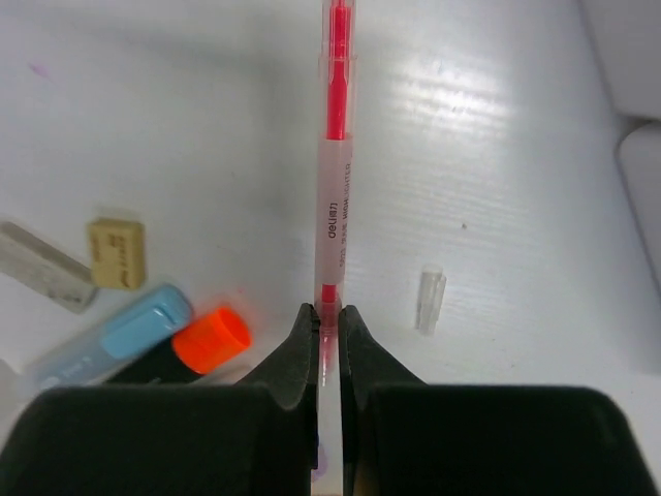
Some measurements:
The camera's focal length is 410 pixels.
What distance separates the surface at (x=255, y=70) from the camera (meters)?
About 0.168 m.
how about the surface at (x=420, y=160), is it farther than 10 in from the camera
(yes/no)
No.
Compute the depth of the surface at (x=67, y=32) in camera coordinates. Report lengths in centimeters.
About 16.6 cm.
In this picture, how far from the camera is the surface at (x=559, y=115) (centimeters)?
About 16.9 cm.
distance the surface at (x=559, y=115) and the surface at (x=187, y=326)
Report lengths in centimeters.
About 19.8 cm.
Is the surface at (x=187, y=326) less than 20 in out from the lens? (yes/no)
Yes.
